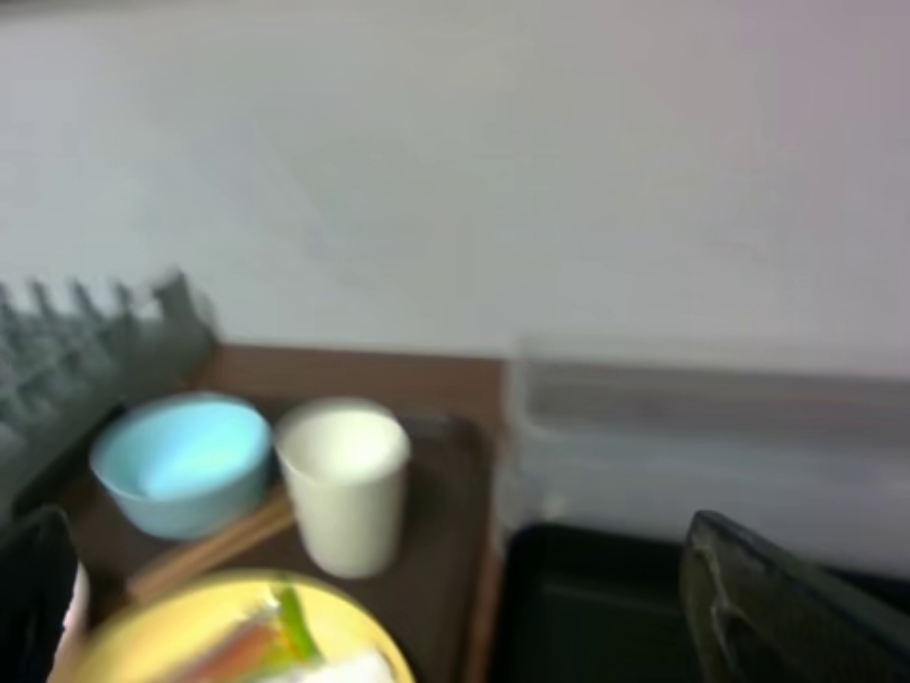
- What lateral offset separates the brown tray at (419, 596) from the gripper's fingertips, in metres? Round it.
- 0.03 metres to the right
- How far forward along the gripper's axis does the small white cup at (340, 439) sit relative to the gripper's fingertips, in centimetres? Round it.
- 26 centimetres
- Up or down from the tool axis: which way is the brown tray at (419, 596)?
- Down
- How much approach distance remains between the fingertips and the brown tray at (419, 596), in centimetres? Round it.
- 20 centimetres
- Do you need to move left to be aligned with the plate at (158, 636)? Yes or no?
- Yes
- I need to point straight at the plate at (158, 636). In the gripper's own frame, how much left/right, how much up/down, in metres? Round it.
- 0.12 metres to the left and 0.22 metres down
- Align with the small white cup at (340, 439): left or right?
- Left
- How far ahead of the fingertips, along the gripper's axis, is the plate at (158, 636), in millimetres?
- 168 millimetres
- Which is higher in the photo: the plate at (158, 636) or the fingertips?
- The fingertips
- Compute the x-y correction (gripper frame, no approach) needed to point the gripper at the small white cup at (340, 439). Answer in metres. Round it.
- 0.02 metres to the left and 0.15 metres down
